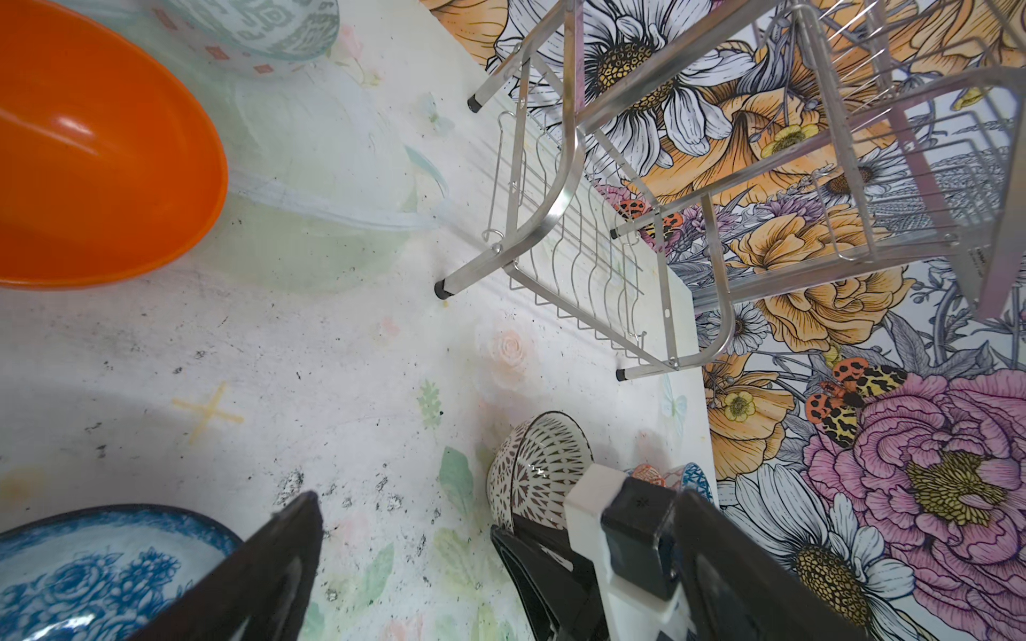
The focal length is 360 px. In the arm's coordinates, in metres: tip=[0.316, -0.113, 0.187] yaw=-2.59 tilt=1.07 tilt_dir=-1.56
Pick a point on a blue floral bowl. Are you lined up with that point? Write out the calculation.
Blue floral bowl: pixel (98, 566)
Spot straight below the gripper: (288, 490)
Gap right in the image ~ -0.071 m
Gap up in the image ~ -0.023 m
Image right, in the arm's axes = (cos(yaw), sin(yaw)) = (cos(-2.59), sin(-2.59)) = (-0.852, -0.524)
Image up, in the arm's axes = (-sin(yaw), cos(yaw)) = (0.524, -0.852)
Move = gap right * image right + gap up * image up = -0.071 * (-0.852, -0.524) + (-0.023) * (0.524, -0.852) = (0.048, 0.057) m
New position = tip + move = (0.316, -0.113) + (0.048, 0.057) = (0.364, -0.056) m
Distance to move = sqrt(0.048**2 + 0.057**2) = 0.075 m
Lined up (within 0.02 m)? 0.075 >= 0.02, so no
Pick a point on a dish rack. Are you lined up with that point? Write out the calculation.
Dish rack: pixel (585, 286)
Spot straight below the gripper: (288, 490)
Gap right in the image ~ 0.336 m
Gap up in the image ~ 0.233 m
Image right, in the arm's axes = (cos(yaw), sin(yaw)) = (cos(-2.59), sin(-2.59)) = (-0.852, -0.524)
Image up, in the arm's axes = (-sin(yaw), cos(yaw)) = (0.524, -0.852)
Move = gap right * image right + gap up * image up = 0.336 * (-0.852, -0.524) + 0.233 * (0.524, -0.852) = (-0.164, -0.375) m
New position = tip + move = (0.316, -0.113) + (-0.164, -0.375) = (0.152, -0.488) m
Distance to move = sqrt((-0.164)**2 + (-0.375)**2) = 0.409 m
Lined up (within 0.02 m)? 0.409 >= 0.02, so no
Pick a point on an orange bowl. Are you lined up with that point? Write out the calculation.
Orange bowl: pixel (112, 152)
Spot straight below the gripper: (288, 490)
Gap right in the image ~ -0.114 m
Gap up in the image ~ 0.144 m
Image right, in the arm's axes = (cos(yaw), sin(yaw)) = (cos(-2.59), sin(-2.59)) = (-0.852, -0.524)
Image up, in the arm's axes = (-sin(yaw), cos(yaw)) = (0.524, -0.852)
Move = gap right * image right + gap up * image up = -0.114 * (-0.852, -0.524) + 0.144 * (0.524, -0.852) = (0.173, -0.063) m
New position = tip + move = (0.316, -0.113) + (0.173, -0.063) = (0.489, -0.176) m
Distance to move = sqrt(0.173**2 + (-0.063)**2) = 0.184 m
Lined up (within 0.02 m)? 0.184 >= 0.02, so no
